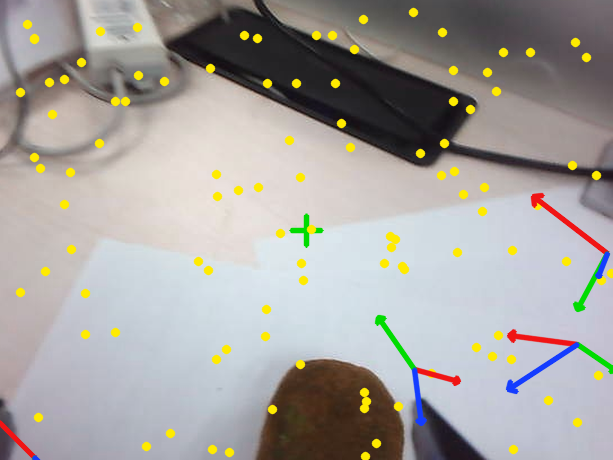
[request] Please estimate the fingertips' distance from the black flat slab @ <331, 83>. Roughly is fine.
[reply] ~0.39 m
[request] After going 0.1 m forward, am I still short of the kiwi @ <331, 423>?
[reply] No
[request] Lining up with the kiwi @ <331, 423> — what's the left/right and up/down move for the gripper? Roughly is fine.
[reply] 0.03 m right; 0.09 m down
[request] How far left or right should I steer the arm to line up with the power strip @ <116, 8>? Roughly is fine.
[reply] 0.12 m left
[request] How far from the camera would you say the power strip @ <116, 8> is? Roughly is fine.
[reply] ~0.44 m
